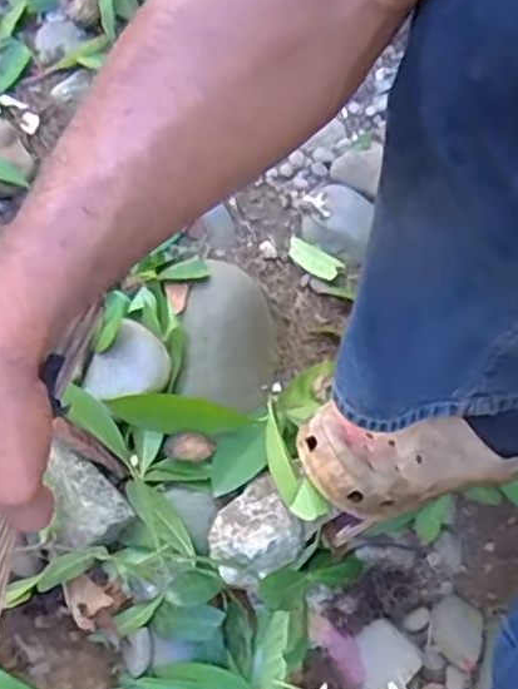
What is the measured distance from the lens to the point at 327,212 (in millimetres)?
752

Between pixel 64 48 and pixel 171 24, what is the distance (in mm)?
557

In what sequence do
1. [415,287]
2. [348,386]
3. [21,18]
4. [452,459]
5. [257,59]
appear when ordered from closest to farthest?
1. [257,59]
2. [415,287]
3. [348,386]
4. [452,459]
5. [21,18]

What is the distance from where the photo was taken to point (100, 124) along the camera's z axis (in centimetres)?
32.3

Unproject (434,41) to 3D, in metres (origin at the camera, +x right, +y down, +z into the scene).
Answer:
(0.072, -0.124, 0.332)

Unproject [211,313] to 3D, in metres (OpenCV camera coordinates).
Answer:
(-0.041, -0.025, 0.653)

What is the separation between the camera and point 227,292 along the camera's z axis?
0.658m

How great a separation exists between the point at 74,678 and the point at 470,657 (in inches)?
11.83

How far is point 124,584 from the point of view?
58.6cm

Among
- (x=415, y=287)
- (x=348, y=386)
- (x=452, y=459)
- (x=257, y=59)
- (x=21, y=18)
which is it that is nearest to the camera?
(x=257, y=59)

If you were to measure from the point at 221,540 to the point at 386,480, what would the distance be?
0.441 feet

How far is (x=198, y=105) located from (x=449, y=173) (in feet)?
0.426

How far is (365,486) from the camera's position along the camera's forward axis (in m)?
0.576

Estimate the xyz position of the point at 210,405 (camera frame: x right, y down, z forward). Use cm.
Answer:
(-4.1, 5.1, 63.4)

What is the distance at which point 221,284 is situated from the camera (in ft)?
2.167

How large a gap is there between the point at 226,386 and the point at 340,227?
0.208m

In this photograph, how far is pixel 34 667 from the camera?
0.556 meters

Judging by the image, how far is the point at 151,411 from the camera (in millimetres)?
614

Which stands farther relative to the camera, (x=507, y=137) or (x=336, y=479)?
(x=336, y=479)

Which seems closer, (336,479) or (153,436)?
(336,479)

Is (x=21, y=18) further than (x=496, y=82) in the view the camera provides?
Yes

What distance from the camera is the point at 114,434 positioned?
61.8cm

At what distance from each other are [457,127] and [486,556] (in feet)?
1.317
